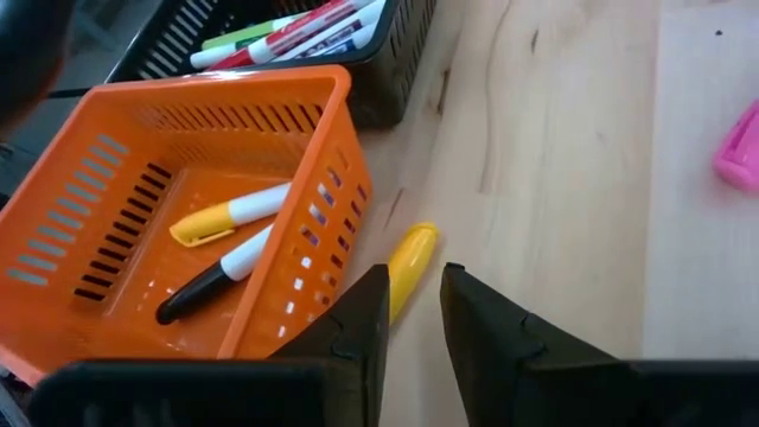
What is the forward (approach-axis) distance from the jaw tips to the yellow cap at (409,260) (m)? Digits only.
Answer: 0.024
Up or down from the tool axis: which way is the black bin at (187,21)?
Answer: up
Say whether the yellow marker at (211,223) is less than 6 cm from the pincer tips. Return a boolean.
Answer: false
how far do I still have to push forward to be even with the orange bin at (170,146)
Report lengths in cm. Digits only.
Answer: 10.6
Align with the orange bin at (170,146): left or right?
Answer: left
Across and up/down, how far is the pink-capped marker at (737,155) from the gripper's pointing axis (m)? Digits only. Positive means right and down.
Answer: [0.095, -0.034]
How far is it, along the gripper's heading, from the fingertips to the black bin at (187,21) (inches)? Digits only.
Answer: 5.8
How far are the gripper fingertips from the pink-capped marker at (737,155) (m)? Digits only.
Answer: 0.102
